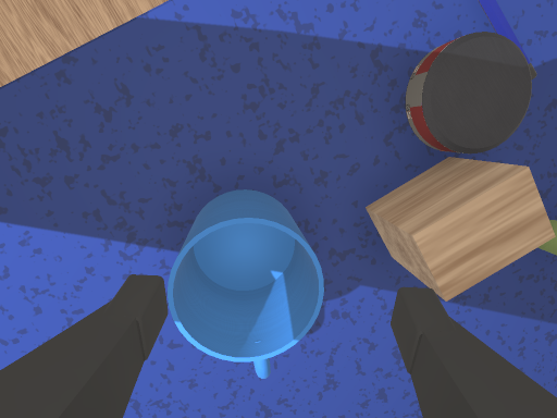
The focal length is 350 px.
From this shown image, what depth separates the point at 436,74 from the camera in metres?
0.242

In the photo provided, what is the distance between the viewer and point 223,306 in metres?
0.261

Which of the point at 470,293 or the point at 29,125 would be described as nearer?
the point at 29,125

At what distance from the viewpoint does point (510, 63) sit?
0.246 meters

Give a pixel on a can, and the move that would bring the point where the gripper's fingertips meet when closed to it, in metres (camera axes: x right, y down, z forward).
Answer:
(469,94), offset (0.136, -0.109, 0.148)

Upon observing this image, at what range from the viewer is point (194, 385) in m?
0.314

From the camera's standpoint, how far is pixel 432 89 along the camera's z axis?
9.61 inches

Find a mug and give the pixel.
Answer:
(245, 281)

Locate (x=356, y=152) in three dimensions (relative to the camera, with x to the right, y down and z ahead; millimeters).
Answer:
(64, -46, 284)

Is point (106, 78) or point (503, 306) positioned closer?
point (106, 78)

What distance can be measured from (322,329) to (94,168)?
9.24 inches

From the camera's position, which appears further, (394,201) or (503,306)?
(503,306)

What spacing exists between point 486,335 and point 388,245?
151 millimetres

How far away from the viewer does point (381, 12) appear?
262 millimetres

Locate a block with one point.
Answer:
[461, 222]

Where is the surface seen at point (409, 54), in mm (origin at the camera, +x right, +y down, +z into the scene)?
(103, -121, 271)

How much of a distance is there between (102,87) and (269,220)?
0.166 meters

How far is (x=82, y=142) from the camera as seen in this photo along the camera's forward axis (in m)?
0.258

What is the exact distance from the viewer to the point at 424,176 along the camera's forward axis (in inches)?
11.17

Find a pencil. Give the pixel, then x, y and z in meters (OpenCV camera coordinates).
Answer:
(502, 26), at (0.171, -0.140, 0.265)

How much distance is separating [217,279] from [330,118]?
0.161 meters
